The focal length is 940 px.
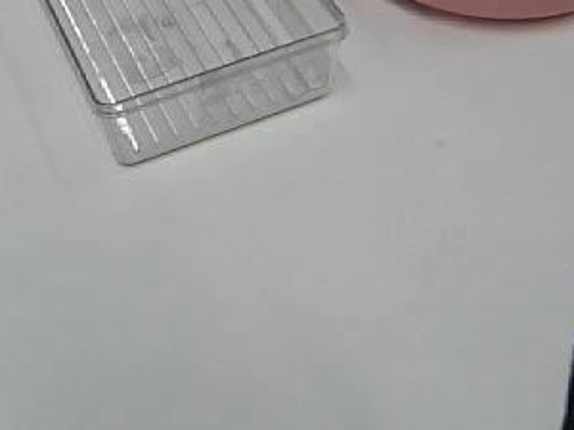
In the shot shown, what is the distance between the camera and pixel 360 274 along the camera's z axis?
43.3 centimetres

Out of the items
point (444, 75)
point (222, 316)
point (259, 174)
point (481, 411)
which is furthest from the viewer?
point (444, 75)

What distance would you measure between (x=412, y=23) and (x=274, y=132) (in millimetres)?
114

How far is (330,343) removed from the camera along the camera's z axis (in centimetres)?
41.1

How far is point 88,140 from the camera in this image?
485mm

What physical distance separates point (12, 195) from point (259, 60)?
0.457 feet

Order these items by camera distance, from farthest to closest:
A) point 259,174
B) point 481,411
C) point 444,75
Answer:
point 444,75
point 259,174
point 481,411

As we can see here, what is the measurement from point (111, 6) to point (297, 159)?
0.162 metres

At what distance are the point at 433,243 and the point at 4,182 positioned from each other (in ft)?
0.697

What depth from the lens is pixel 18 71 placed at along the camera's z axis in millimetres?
516

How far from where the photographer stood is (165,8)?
548 mm

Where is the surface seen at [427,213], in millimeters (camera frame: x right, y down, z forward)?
(67, -1, 454)

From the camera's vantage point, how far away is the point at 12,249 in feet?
1.454

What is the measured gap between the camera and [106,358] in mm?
407

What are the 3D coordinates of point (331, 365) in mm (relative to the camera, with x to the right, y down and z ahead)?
(19, 64, 405)

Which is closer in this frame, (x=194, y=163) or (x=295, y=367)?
(x=295, y=367)

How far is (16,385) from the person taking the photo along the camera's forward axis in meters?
0.400

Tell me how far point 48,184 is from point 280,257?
4.87 inches

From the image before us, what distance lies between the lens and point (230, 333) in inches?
16.33

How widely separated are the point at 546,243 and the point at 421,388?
0.097 m

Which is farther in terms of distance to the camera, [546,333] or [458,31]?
[458,31]

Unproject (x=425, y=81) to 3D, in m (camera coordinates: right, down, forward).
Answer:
(0.075, -0.072, 0.509)

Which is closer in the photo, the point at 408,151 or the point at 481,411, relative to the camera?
the point at 481,411
